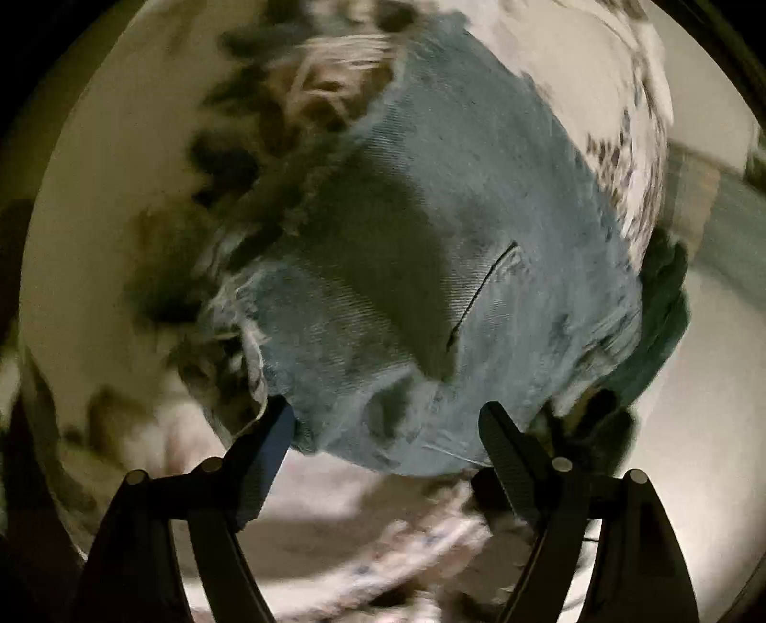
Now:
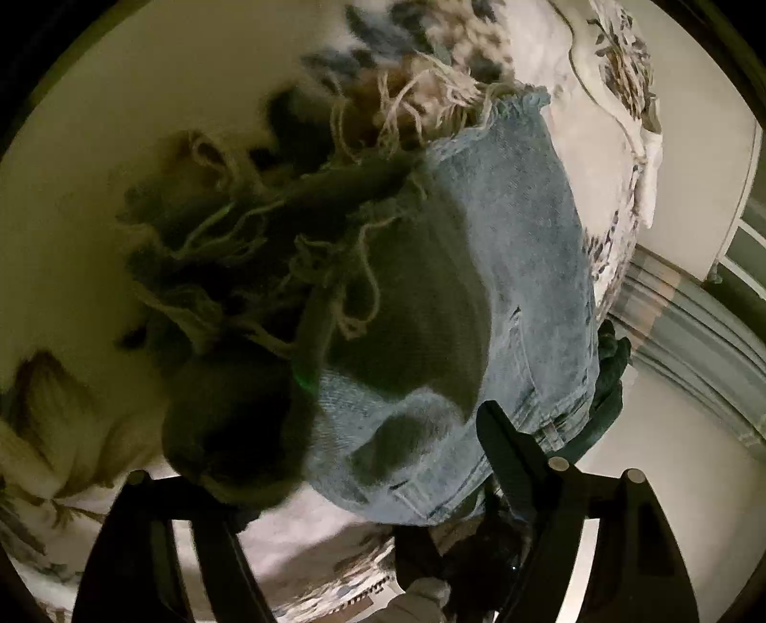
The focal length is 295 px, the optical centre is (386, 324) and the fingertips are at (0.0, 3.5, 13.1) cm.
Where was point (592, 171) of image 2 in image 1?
[583, 74]
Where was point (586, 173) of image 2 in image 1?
[576, 77]
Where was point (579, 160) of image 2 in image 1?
[562, 69]
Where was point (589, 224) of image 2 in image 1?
[592, 131]
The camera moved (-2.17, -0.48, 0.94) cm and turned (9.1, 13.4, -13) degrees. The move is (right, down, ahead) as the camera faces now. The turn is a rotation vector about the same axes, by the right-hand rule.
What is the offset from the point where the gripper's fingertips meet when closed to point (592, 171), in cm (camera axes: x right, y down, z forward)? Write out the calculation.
In image 1: (583, 74)
Lens distortion: too large to triangulate
Depth ≈ 18.4 cm
Right of the camera ≈ 18.1 cm
Down from the camera ≈ -13.4 cm
Offset = (right, down, depth) - fingertips = (18.1, -13.4, 18.4) - (0.0, 3.5, 13.1) = (18.1, -16.9, 5.3) cm
Would closing now pinch that exact spot? no
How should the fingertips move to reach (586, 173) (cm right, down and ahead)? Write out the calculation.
In image 1: (576, 77)
Lens distortion: too large to triangulate
Depth ≈ 17.9 cm
Right of the camera ≈ 16.7 cm
Down from the camera ≈ -12.6 cm
Offset = (right, down, depth) - fingertips = (16.7, -12.6, 17.9) - (0.0, 3.5, 13.1) = (16.7, -16.1, 4.8) cm
Would closing now pinch that exact spot? no
